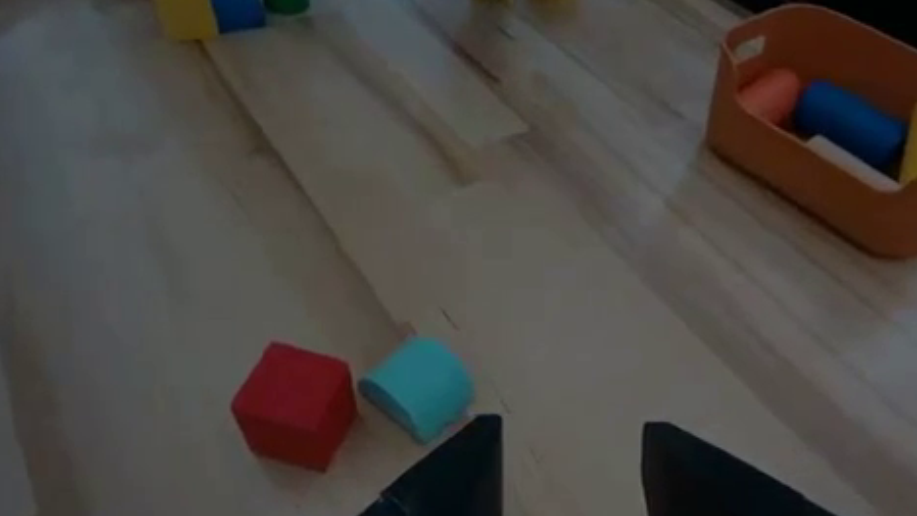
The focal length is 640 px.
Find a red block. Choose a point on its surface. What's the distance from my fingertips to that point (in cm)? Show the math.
Where the fingertips would meet: pixel (582, 444), depth ≈ 10.9 cm
Red block: pixel (292, 405), depth ≈ 21.1 cm
Forward = object depth - fingertip depth = 21.1 - 10.9 = 10.2 cm
Right of the fingertips ≈ -8.6 cm
Down from the fingertips ≈ 0.5 cm
Total distance = √(forward² + right² + down²) = √(10.2² + (-8.6)² + 0.5²) = 13.4 cm
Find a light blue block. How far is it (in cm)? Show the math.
Location: (420, 387)
Opposite edges: (390, 416), (458, 359)
Apparent size = √((458 - 390)² + (416 - 359)²) = 89 px
Physical size ≈ 3.3 cm
Depth = focal length × physical size / apparent size = 640 × 3.3 / 89 = 23.7 cm
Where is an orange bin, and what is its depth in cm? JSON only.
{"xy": [808, 38], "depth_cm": 38.0}
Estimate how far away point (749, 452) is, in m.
0.253
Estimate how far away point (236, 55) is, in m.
0.394
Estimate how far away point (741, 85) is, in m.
0.378
